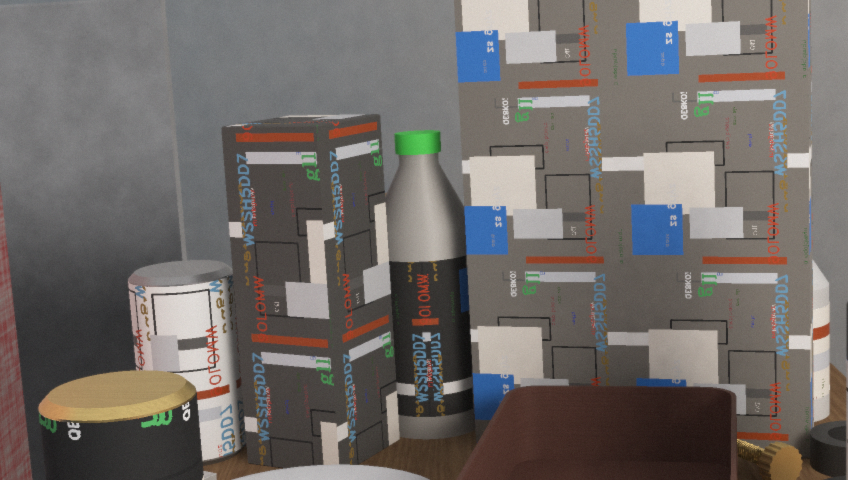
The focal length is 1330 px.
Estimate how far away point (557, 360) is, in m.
0.83
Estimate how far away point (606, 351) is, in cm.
81.8
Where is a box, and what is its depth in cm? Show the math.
Position in the image: (312, 288)
Opposite edges: (235, 295), (390, 286)
Size in the image = sqrt((390 - 235)^2 + (295 - 286)^2) = 155 px
True size ≈ 9.8 cm
Distance from the camera = focal length * true size / size in the image = 1330 * 9.8 / 155 = 84.1 cm
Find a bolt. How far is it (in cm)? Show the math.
Position in the image: (772, 459)
Opposite edges: (745, 459), (802, 462)
Size in the image = sqrt((802 - 745)^2 + (462 - 459)^2) = 57 px
True size ≈ 3.3 cm
Distance from the camera = focal length * true size / size in the image = 1330 * 3.3 / 57 = 77.0 cm
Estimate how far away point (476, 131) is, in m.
0.82
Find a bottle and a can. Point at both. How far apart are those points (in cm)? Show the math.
Bottle: pixel (429, 293), depth ≈ 85.3 cm
Can: pixel (194, 343), depth ≈ 82.4 cm
Difference across the image ≈ 14.8 cm
Depth difference = 85.3 - 82.4 = 2.9 cm
Distance = sqrt(difference across the image^2 + depth difference^2) = sqrt(14.8^2 + 2.9^2) = 15.1 cm
